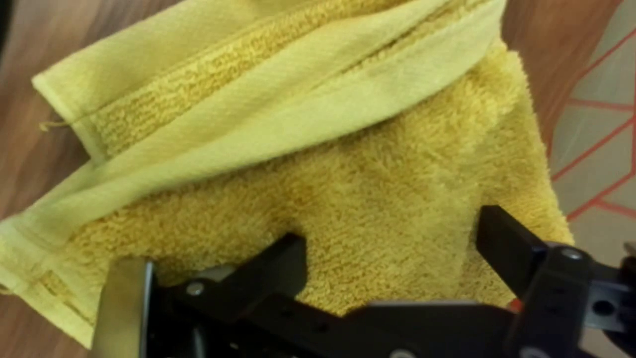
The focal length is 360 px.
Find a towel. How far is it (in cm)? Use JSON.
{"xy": [367, 168], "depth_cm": 14.4}
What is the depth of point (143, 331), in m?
0.084
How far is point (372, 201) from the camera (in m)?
0.147
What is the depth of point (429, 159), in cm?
14.3
